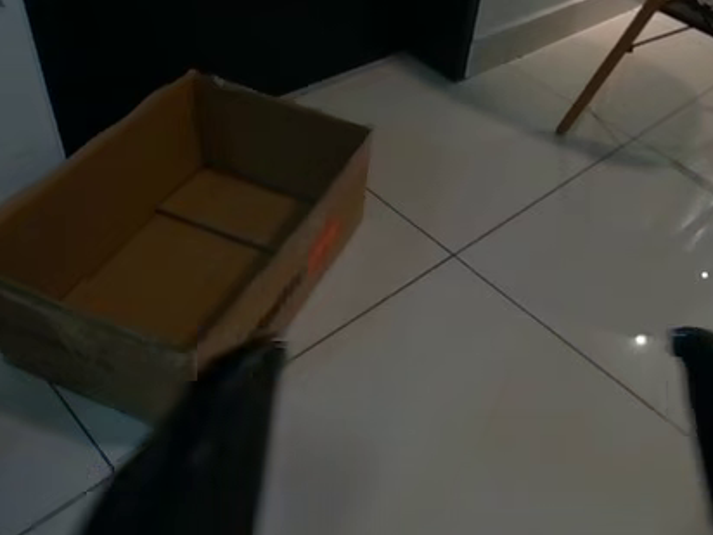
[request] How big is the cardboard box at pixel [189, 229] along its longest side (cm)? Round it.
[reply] 53 centimetres
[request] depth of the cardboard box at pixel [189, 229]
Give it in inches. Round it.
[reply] 42 inches
